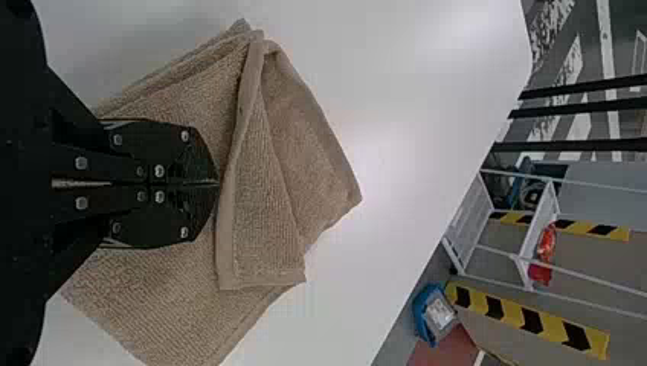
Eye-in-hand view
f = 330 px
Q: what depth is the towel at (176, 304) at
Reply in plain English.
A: The distance between the lens and the towel at (176, 304) is 9 inches.
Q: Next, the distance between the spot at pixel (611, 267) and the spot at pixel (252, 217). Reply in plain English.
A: The 3D distance between the spot at pixel (611, 267) and the spot at pixel (252, 217) comes to 83 inches.
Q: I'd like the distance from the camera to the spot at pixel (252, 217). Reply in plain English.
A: Along the camera's viewing axis, the spot at pixel (252, 217) is 10 inches out.
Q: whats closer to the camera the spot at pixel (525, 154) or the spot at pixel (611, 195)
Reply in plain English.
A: From the camera's viewpoint, the closer of the spot at pixel (525, 154) and the spot at pixel (611, 195) is the spot at pixel (611, 195).
